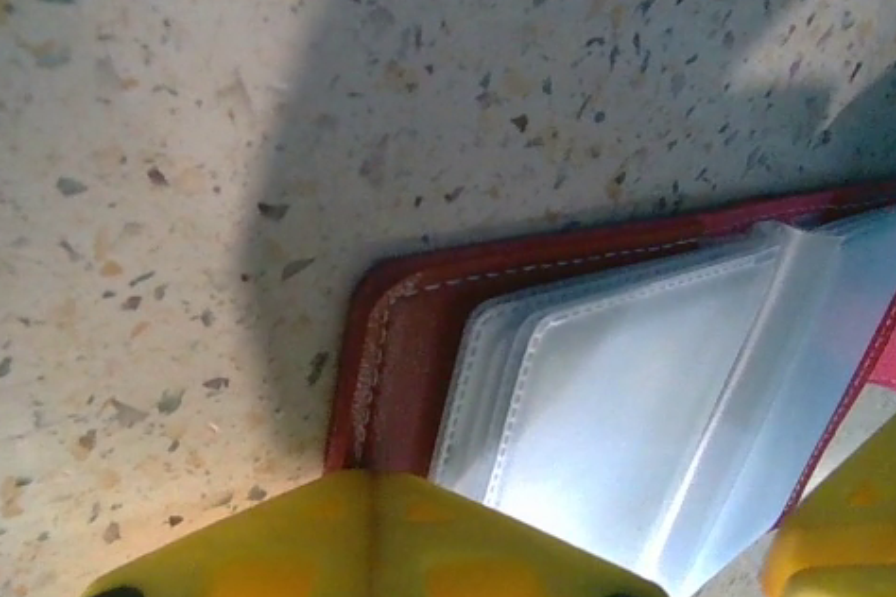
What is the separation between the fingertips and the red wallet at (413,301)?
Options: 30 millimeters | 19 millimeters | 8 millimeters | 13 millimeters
30 millimeters
